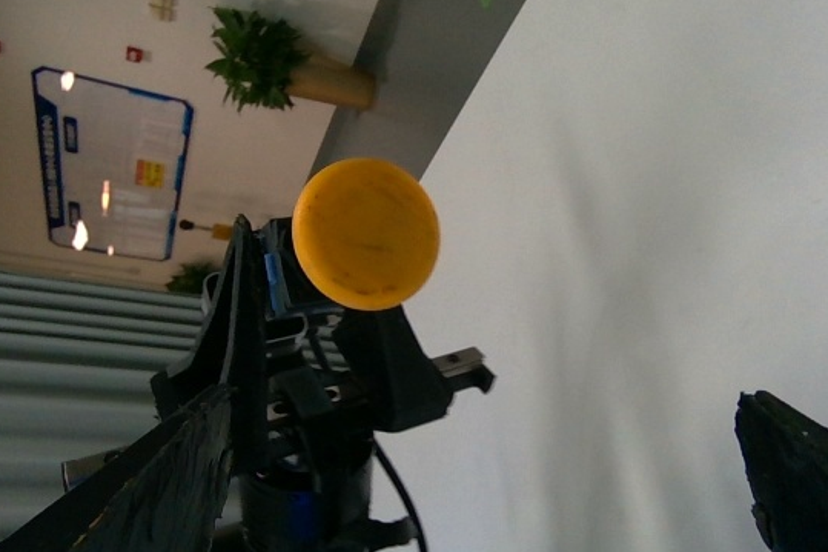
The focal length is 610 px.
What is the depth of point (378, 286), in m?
0.166
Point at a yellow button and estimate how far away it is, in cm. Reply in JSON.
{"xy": [366, 225], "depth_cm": 16.8}
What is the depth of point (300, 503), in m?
0.240
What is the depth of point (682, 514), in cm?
31.3
